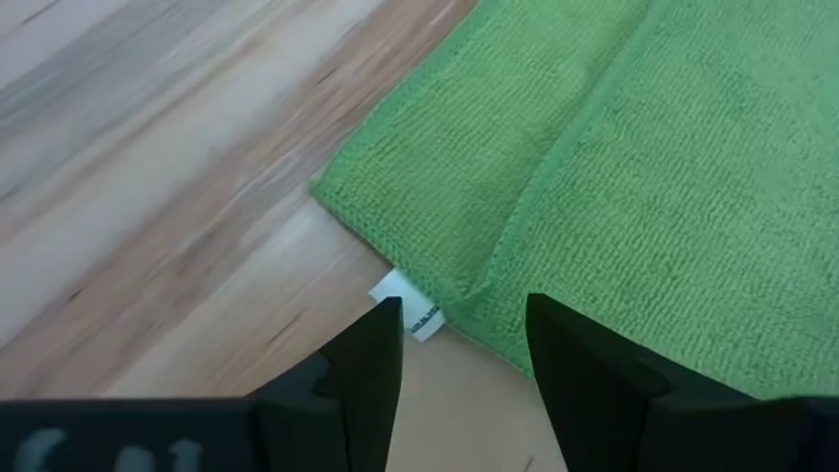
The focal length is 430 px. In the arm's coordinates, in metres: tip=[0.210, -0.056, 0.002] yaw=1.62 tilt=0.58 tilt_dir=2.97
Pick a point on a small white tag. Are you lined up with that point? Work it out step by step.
Small white tag: at (424, 319)
Where the gripper would land: (453, 316)
Error right in the image ≈ -0.009 m
Error up in the image ≈ -0.001 m
Image right, in the arm's axes = (cos(yaw), sin(yaw)) = (cos(1.62), sin(1.62)) = (-0.049, 0.999)
Image up, in the arm's axes = (-sin(yaw), cos(yaw)) = (-0.999, -0.049)
Move = error right × image right + error up × image up = -0.009 × (-0.049, 0.999) + (-0.001) × (-0.999, -0.049) = (0.001, -0.009) m
Target = tip + move = (0.210, -0.056) + (0.001, -0.009) = (0.211, -0.065) m
Distance to move = √(0.001² + (-0.009)²) = 0.009 m
Lined up (within 0.02 m)? 0.009 < 0.02, so yes
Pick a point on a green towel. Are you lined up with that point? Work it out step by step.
Green towel: at (593, 164)
Where the gripper would land: (453, 316)
Error right in the image ≈ 0.045 m
Error up in the image ≈ 0.048 m
Image right, in the arm's axes = (cos(yaw), sin(yaw)) = (cos(1.62), sin(1.62)) = (-0.049, 0.999)
Image up, in the arm's axes = (-sin(yaw), cos(yaw)) = (-0.999, -0.049)
Move = error right × image right + error up × image up = 0.045 × (-0.049, 0.999) + 0.048 × (-0.999, -0.049) = (-0.050, 0.043) m
Target = tip + move = (0.210, -0.056) + (-0.050, 0.043) = (0.160, -0.013) m
Distance to move = √((-0.050)² + 0.043²) = 0.066 m
Lined up (within 0.02 m)? 0.066 ≥ 0.02, so no
